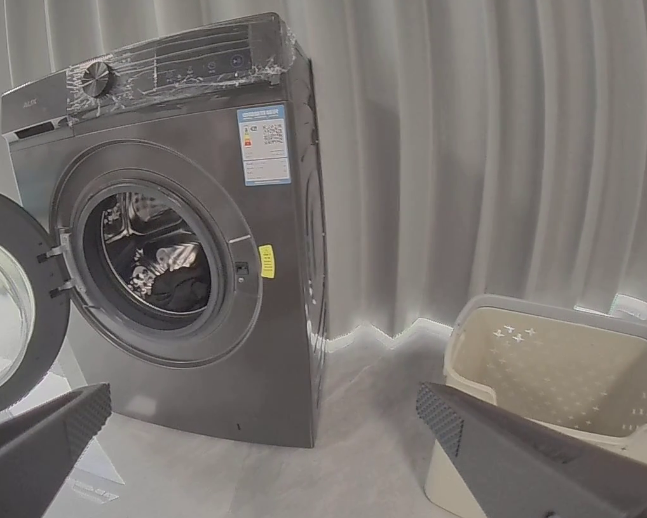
Operator: What distance is the spot at pixel (403,140) from the camera at? Answer in a sentence.
Robot: From the lens, the spot at pixel (403,140) is about 81.1cm away.
Operator: Estimate the distance that separates the spot at pixel (40,100) and the spot at pixel (403,140). Answer in a sentence.
Robot: The distance separating the spot at pixel (40,100) and the spot at pixel (403,140) is roughly 81.4cm.
Operator: please estimate depth for the spot at pixel (392,114)
Answer in a sentence.
Robot: Seen from the camera, the spot at pixel (392,114) lies at a depth of 79.8cm.
